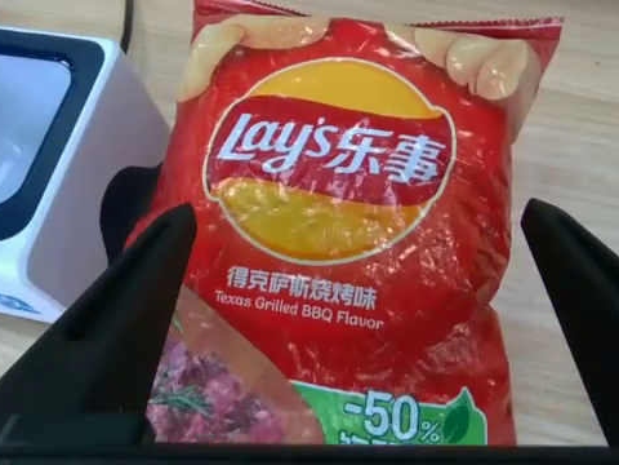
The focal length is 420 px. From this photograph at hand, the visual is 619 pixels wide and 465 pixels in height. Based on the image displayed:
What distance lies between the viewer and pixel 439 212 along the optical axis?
0.127 meters

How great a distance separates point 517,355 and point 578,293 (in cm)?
9.5

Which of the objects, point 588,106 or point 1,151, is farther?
point 588,106

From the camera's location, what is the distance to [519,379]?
0.168 meters

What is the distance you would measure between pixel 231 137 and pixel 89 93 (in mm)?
66

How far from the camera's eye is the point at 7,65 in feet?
0.578

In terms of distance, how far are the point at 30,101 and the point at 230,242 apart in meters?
0.107

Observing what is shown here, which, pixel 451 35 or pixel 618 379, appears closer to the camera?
pixel 618 379

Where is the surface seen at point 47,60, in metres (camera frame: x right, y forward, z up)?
(-0.105, 0.175, 0.069)

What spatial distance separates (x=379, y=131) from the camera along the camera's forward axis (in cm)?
13.5

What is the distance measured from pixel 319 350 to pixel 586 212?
0.515 ft

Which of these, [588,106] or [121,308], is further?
[588,106]

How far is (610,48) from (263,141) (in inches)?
8.87

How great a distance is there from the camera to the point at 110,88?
0.556 ft

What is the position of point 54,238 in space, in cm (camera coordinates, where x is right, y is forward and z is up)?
(-8.9, 15.3, -0.2)

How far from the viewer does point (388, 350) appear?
0.118 metres

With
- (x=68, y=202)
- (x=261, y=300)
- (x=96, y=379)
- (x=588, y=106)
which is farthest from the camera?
(x=588, y=106)

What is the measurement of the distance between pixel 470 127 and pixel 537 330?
0.097 meters

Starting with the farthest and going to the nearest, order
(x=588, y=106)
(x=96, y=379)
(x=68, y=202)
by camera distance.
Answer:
1. (x=588, y=106)
2. (x=68, y=202)
3. (x=96, y=379)

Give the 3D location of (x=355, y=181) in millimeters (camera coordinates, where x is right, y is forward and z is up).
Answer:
(14, 130, 16)

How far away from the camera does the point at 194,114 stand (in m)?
0.150

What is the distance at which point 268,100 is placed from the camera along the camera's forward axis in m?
0.143

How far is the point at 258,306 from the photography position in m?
0.124
